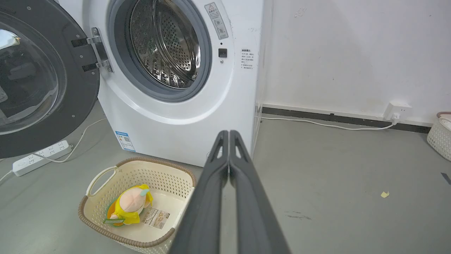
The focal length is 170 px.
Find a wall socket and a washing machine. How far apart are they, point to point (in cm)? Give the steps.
Wall socket: at (398, 108), depth ≈ 81.5 cm
Washing machine: at (141, 73), depth ≈ 61.7 cm
Difference in the image plane ≈ 115.7 cm
Depth difference = 81.5 − 61.7 = 19.8 cm
Total distance = √(difference in the image plane² + depth difference²) = √(115.7² + 19.8²) = 117.4 cm
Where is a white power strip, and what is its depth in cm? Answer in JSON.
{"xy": [58, 149], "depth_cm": 84.2}
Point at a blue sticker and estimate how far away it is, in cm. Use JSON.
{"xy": [122, 136], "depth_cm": 75.5}
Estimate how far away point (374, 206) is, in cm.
57.6
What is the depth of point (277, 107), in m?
1.038
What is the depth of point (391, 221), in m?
0.531
